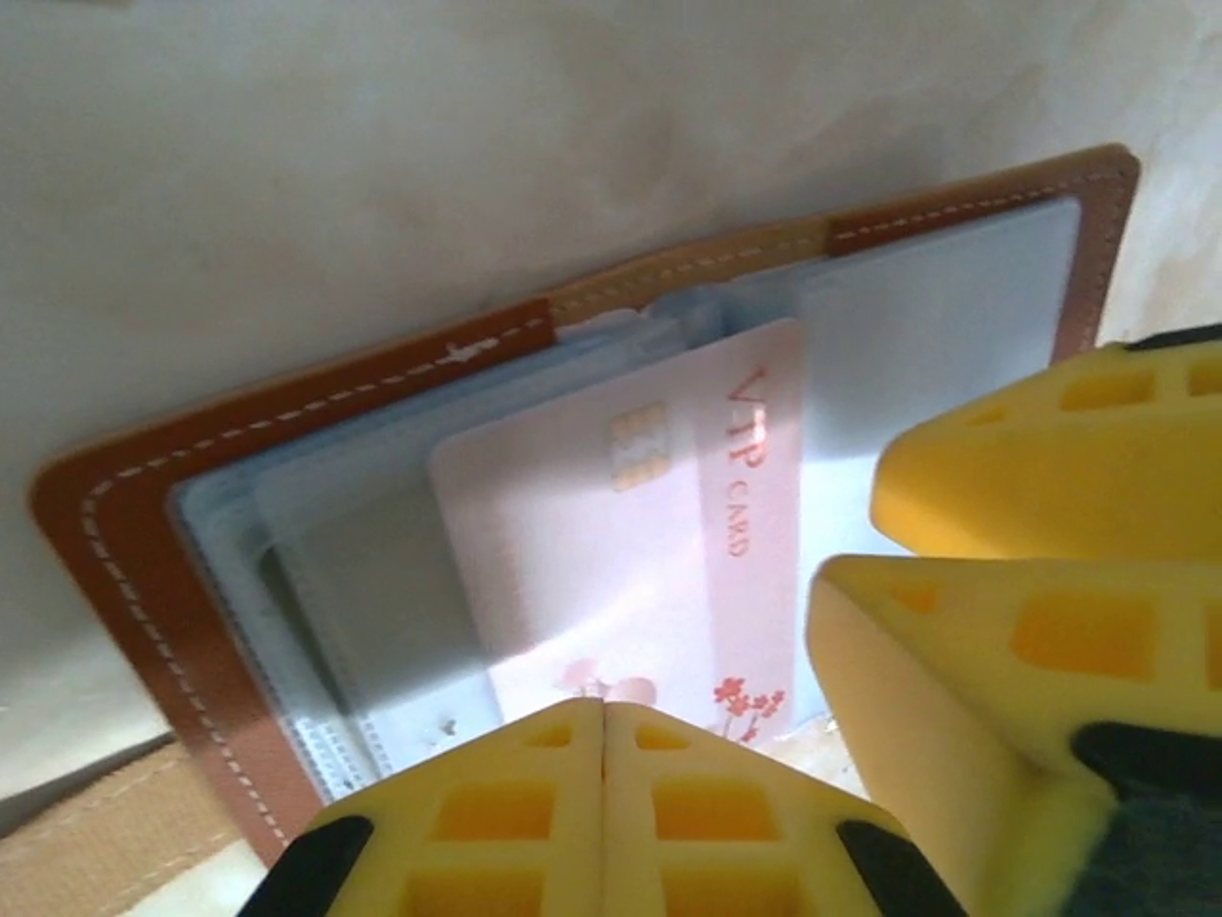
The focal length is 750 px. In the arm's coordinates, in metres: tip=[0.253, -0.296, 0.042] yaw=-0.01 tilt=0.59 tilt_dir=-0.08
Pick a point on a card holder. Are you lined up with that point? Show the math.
Card holder: pixel (107, 505)
Where the gripper would land: (538, 660)
Offset right in the picture ≈ -0.043 m
Offset up in the picture ≈ 0.036 m
Picture right, in the arm's axes = (cos(yaw), sin(yaw)) = (cos(-0.01), sin(-0.01)) = (1.000, -0.010)
Picture up, in the arm's axes = (-sin(yaw), cos(yaw)) = (0.010, 1.000)
Move = offset right * picture right + offset up * picture up = -0.043 * (1.000, -0.010) + 0.036 * (0.010, 1.000) = (-0.043, 0.036) m
Target = tip + move = (0.253, -0.296) + (-0.043, 0.036) = (0.210, -0.260) m
Distance to move = sqrt((-0.043)^2 + 0.036^2) = 0.056 m
Lined up (within 0.02 m)? 0.056 >= 0.02, so no
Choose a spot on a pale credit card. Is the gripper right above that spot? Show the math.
Pale credit card: pixel (621, 514)
Where the gripper would land: (538, 660)
Offset right in the picture ≈ 0.014 m
Offset up in the picture ≈ 0.020 m
Picture right, in the arm's axes = (cos(yaw), sin(yaw)) = (cos(-0.01), sin(-0.01)) = (1.000, -0.010)
Picture up, in the arm's axes = (-sin(yaw), cos(yaw)) = (0.010, 1.000)
Move = offset right * picture right + offset up * picture up = 0.014 * (1.000, -0.010) + 0.020 * (0.010, 1.000) = (0.014, 0.020) m
Target = tip + move = (0.253, -0.296) + (0.014, 0.020) = (0.267, -0.276) m
Distance to move = sqrt(0.014^2 + 0.020^2) = 0.024 m
Lined up (within 0.02 m)? 0.024 >= 0.02, so no
